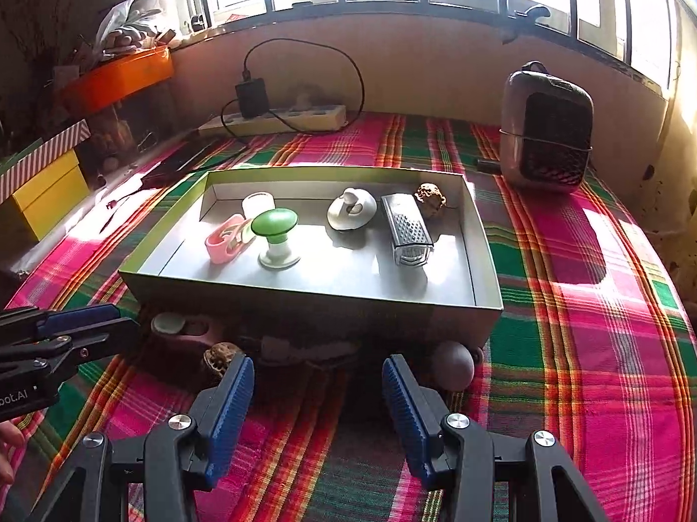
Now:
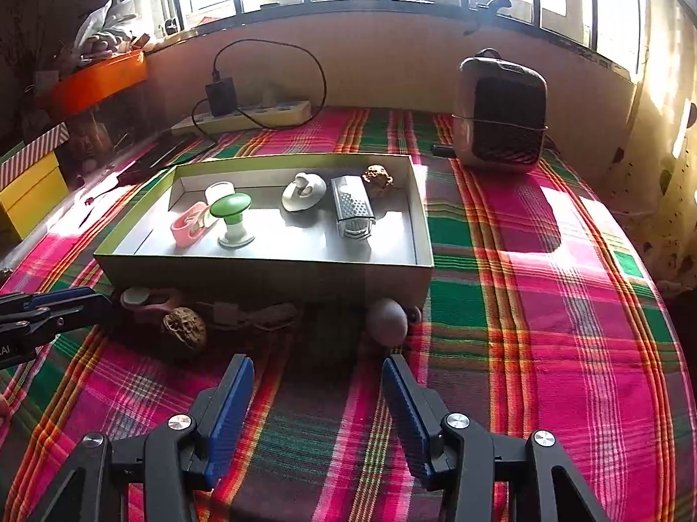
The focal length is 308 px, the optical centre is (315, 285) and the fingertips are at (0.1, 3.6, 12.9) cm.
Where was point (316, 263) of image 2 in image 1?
[376, 299]
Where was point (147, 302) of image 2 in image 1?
[182, 332]
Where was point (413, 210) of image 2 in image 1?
[468, 236]
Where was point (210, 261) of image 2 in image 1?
[255, 291]
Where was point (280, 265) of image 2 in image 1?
[336, 299]
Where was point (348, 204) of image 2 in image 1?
[405, 228]
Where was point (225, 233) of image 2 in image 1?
[267, 251]
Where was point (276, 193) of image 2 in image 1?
[319, 208]
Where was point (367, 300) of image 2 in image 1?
[429, 339]
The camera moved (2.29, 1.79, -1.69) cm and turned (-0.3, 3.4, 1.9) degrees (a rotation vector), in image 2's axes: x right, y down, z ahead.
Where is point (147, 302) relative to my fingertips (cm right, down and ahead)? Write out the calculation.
In image 1: (182, 332)
Lens distortion: too large to triangulate
Depth ≈ 17.8 cm
Right of the camera ≈ -10.9 cm
Down from the camera ≈ 1.1 cm
From the fingertips = (right, down, depth) − fingertips = (-10.9, 1.1, 17.8) − (0.1, 3.6, 12.9) = (-11.0, -2.5, 4.9) cm
Between the fingers? no
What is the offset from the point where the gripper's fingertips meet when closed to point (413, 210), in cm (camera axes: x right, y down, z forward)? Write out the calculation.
In image 1: (468, 236)
Lens distortion: too large to triangulate
Depth ≈ 23.1 cm
Right of the camera ≈ 7.8 cm
Down from the camera ≈ -5.9 cm
From the fingertips = (right, down, depth) − fingertips = (7.8, -5.9, 23.1) − (0.1, 3.6, 12.9) = (7.7, -9.5, 10.2) cm
Between the fingers? no
